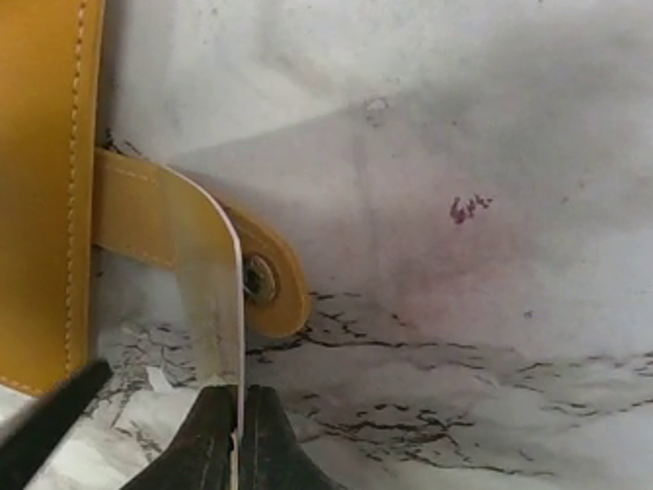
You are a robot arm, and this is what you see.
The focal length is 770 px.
Estimate the camera's range to the point at [232, 416]. Answer: About 12.2 cm
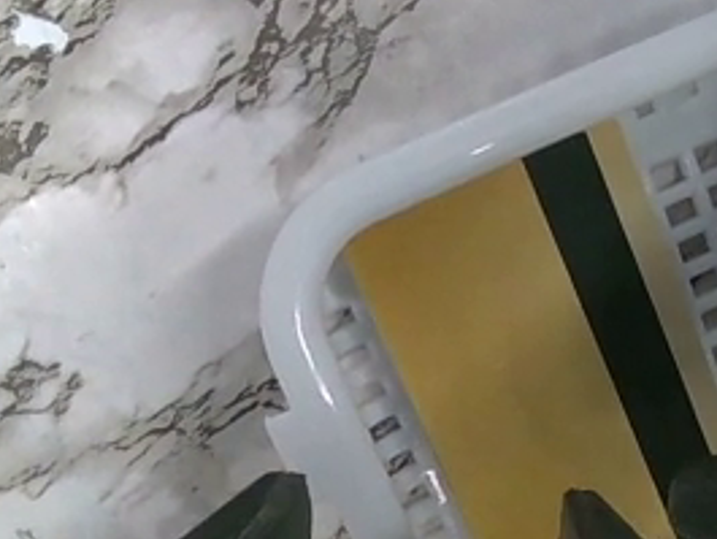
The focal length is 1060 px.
Estimate the camera's range to the point at [82, 128]. Answer: About 18.5 cm
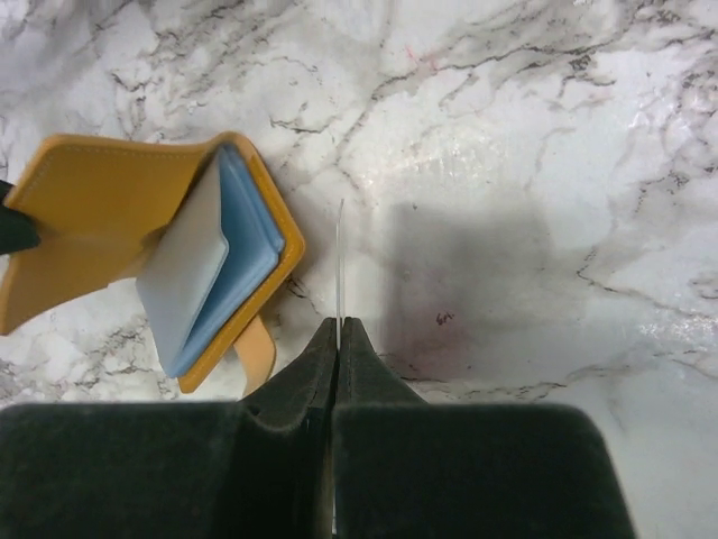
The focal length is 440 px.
Estimate the camera's range to the point at [343, 358]. Answer: About 10.5 cm
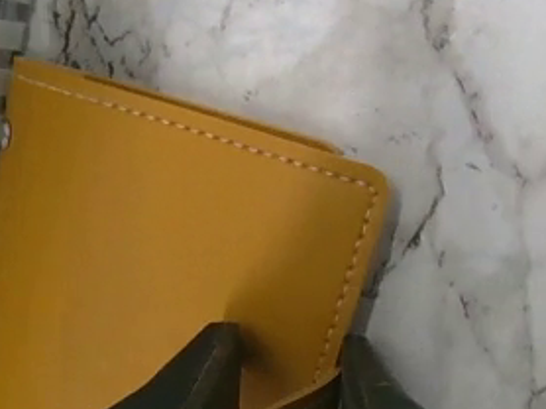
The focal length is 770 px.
Estimate the camera's range to the point at [75, 327]. Answer: About 16.4 cm
